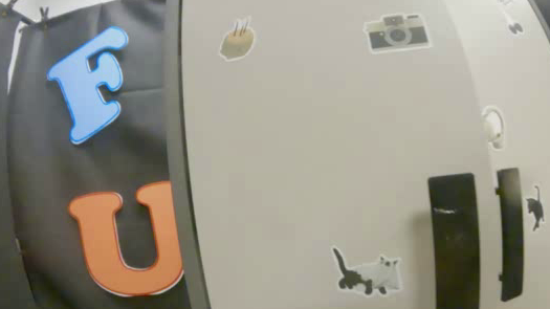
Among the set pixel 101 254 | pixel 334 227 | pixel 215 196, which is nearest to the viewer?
pixel 334 227

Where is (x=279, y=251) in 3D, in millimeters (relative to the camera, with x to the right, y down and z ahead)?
(3, 88, 258)

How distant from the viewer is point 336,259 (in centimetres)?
24.3

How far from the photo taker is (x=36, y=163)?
72.2 cm

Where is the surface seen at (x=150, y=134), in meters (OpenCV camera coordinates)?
(-0.313, -0.064, 0.805)

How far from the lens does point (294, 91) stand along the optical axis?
0.273 m

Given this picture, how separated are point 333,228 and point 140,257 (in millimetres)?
670

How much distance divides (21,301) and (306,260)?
74.9cm

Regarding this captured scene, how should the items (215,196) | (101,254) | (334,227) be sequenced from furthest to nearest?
(101,254) → (215,196) → (334,227)

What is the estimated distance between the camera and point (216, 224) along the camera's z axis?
0.907 ft

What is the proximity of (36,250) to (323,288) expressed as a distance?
818mm

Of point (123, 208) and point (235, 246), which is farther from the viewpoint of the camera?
point (123, 208)

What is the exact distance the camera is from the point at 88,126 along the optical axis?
78.0 cm

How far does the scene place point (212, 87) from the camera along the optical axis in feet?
0.971

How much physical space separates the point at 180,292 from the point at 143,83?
0.618m

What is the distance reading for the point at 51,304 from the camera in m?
0.667

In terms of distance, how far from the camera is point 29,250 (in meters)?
0.675

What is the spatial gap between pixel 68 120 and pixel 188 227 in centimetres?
70.8

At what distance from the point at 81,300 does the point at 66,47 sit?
794mm

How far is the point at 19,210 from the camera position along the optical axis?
0.674 m

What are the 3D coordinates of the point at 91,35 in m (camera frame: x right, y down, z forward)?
(-0.526, -0.412, 0.812)

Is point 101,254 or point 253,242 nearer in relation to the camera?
point 253,242

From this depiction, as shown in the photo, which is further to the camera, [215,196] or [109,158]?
[109,158]
